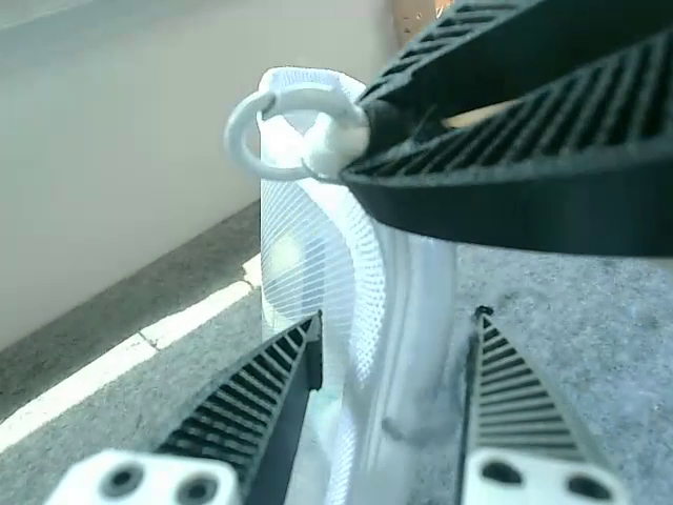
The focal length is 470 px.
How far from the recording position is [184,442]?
0.282ft

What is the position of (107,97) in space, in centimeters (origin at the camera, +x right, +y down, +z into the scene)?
(-20.6, -13.9, 43.2)

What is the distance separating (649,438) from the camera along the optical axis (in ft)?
0.785

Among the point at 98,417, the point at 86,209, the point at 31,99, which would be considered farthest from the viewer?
the point at 86,209

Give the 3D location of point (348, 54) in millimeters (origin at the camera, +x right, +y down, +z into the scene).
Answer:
(16, -241, 583)

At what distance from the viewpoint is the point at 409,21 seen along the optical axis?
60.2cm

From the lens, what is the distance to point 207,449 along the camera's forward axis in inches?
3.35

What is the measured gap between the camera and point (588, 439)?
83mm

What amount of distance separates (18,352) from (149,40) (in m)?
0.311

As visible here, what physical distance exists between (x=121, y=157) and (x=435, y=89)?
16.84 inches

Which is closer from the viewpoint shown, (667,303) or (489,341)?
(489,341)

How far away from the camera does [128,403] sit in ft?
1.155

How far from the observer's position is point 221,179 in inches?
20.86

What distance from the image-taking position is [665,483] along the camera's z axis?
220 mm

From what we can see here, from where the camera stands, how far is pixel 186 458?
83 mm

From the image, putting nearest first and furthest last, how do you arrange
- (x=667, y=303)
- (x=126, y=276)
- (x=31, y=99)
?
(x=667, y=303)
(x=31, y=99)
(x=126, y=276)

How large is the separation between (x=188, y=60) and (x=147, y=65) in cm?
4.1

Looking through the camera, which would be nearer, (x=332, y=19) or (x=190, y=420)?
(x=190, y=420)

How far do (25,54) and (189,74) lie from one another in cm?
13.9

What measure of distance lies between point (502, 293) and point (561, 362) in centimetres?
7.1

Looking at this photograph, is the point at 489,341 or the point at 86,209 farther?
the point at 86,209

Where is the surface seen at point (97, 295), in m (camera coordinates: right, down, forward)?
(-0.242, 0.044, 0.484)

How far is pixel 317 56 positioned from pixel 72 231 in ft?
1.068
